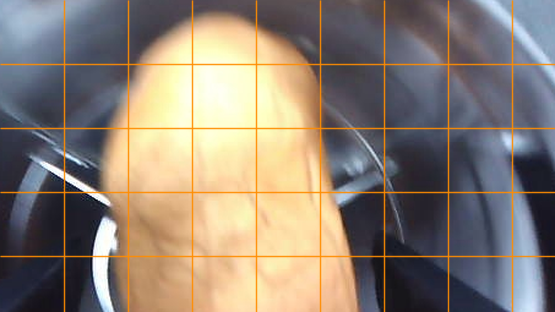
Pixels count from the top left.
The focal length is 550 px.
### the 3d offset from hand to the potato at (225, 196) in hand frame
1 millimeter left, 26 millimeters up and 21 millimeters back in the gripper frame.

